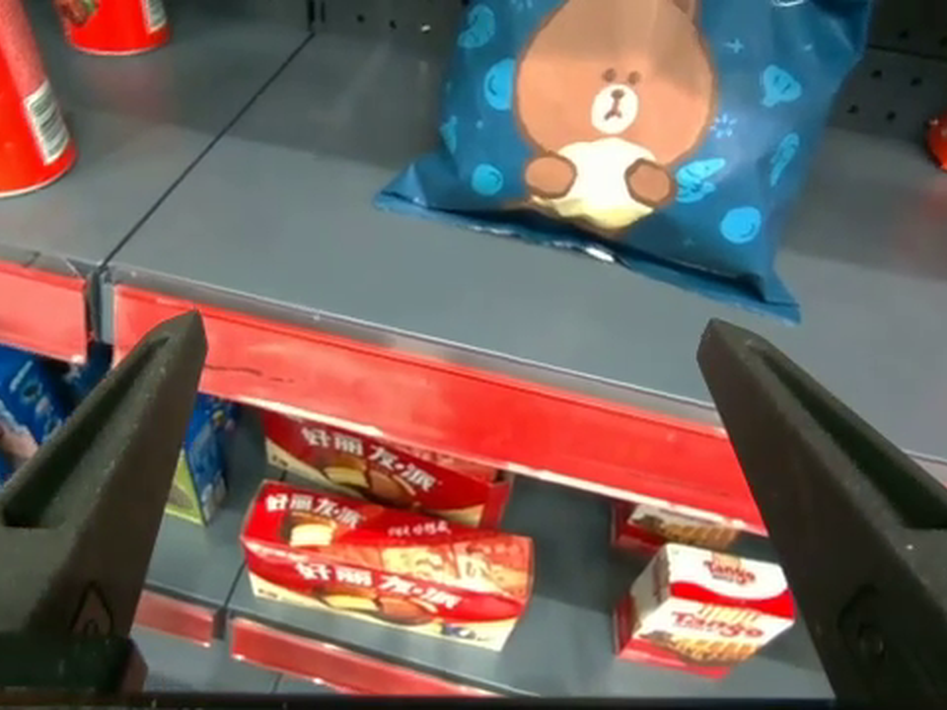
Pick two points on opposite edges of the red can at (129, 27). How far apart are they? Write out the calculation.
Actual span ≈ 5.7 cm
Opposite edges: (66, 27), (166, 27)
Apparent span = 166 - 66 = 100 px
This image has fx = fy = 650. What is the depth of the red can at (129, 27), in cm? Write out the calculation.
Distance from the camera = focal length × actual span / apparent span = 650 × 5.7 / 100 = 37.0 cm
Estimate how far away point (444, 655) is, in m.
0.525
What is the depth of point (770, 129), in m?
0.243
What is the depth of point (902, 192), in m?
0.364
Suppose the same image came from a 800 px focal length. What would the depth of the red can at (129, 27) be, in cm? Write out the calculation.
Distance from the camera = focal length × actual span / apparent span = 800 × 5.7 / 100 = 45.6 cm
